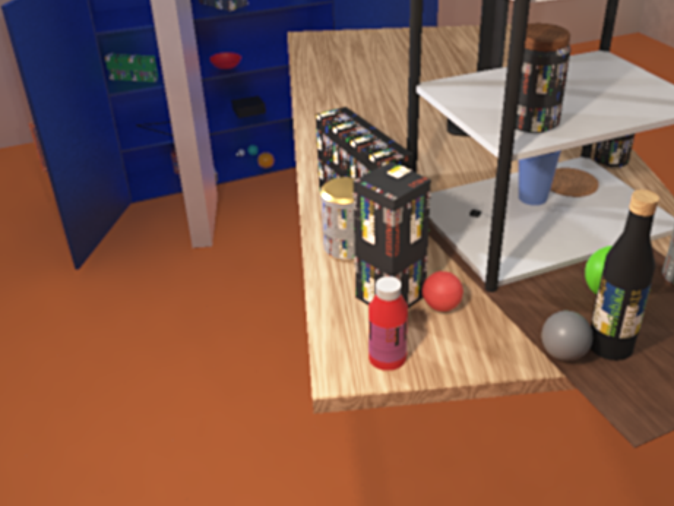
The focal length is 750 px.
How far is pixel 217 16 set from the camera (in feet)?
8.886

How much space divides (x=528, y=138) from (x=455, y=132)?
0.495 metres

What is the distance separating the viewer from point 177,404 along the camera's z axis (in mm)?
2098

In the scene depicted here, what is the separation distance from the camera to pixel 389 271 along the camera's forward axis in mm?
997

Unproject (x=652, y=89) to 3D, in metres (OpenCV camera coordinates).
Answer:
(0.487, -0.251, 1.127)

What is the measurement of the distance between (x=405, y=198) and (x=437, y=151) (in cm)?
52.8

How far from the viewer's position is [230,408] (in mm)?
2077

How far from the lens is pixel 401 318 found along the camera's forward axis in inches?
36.08

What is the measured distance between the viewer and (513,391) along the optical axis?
0.950 metres

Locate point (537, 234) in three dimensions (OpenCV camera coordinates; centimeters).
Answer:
(31.9, -2.9, 118.1)

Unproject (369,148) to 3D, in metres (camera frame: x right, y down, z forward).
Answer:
(0.049, -0.159, 1.140)

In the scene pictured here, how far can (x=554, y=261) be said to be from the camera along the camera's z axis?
1.122 meters

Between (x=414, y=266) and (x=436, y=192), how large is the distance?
0.306m

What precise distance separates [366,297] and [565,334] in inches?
11.13

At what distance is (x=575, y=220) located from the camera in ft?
3.978

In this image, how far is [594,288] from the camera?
3.410ft
